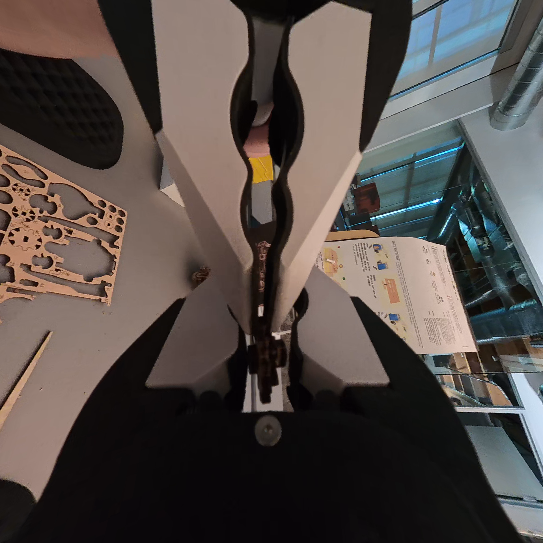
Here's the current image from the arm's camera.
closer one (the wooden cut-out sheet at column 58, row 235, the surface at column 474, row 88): wooden cut-out sheet at column 58, row 235
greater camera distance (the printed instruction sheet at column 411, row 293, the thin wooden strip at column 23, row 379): printed instruction sheet
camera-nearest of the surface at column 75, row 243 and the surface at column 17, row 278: surface at column 17, row 278
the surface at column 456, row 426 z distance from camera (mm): 54
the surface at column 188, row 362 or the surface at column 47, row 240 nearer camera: surface at column 188, row 362
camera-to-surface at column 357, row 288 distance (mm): 543
